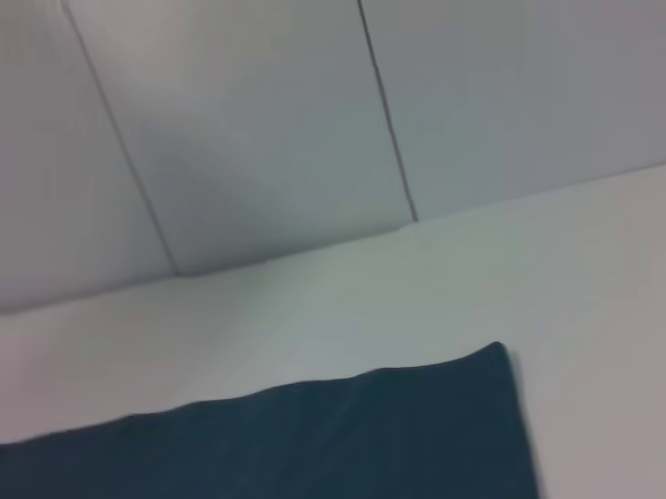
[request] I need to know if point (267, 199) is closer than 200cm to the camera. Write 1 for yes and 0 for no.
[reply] 1
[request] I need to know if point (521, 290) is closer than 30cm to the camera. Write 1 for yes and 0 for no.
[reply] 0
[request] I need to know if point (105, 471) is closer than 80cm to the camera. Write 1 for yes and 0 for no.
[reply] 1
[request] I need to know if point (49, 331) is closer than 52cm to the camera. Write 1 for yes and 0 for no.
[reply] 0
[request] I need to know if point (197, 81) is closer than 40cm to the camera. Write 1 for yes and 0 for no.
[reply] 0
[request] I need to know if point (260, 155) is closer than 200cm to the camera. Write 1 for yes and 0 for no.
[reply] 1
